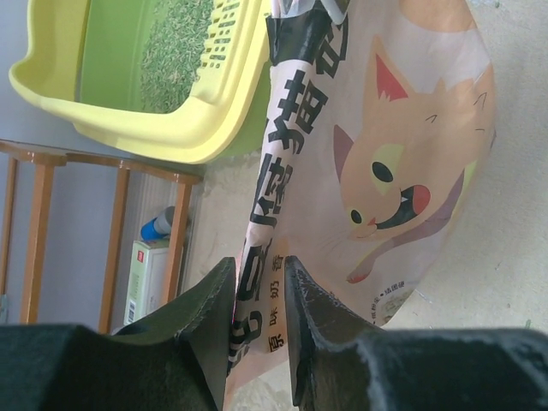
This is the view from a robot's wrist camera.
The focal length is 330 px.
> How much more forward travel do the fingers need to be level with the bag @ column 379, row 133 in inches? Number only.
1.9
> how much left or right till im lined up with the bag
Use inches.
right: 2.2
